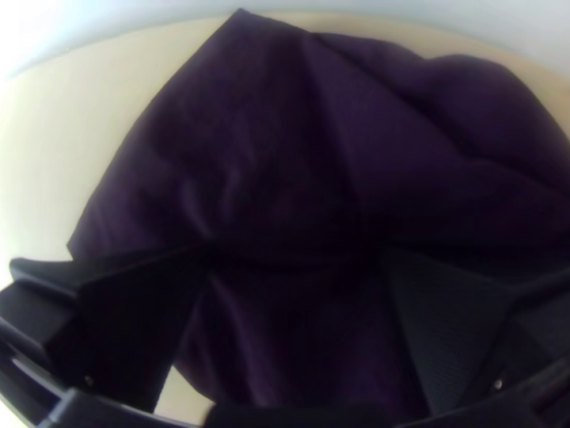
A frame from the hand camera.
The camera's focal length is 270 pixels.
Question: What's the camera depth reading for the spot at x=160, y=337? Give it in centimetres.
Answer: around 7.4 centimeters

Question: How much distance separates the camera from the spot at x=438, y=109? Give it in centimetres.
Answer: around 11.1 centimeters

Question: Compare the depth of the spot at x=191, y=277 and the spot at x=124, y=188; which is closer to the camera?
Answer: the spot at x=191, y=277

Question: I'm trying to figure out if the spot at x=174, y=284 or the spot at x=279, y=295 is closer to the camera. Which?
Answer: the spot at x=174, y=284

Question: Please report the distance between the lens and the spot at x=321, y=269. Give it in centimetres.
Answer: around 11.3 centimeters

